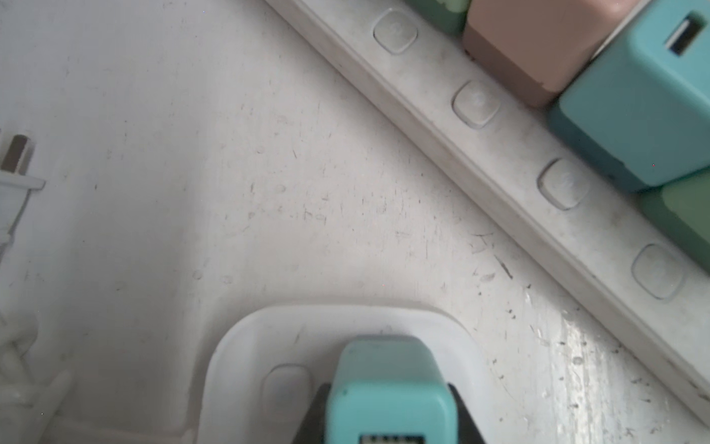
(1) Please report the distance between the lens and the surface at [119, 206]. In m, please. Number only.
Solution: 0.165
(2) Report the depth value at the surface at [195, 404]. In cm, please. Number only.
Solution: 15.0
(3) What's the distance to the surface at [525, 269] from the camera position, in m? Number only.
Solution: 0.142
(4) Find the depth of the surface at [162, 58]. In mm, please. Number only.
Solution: 173
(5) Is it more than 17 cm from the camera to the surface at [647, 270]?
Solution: No.
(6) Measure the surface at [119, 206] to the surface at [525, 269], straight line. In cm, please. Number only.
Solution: 18.4
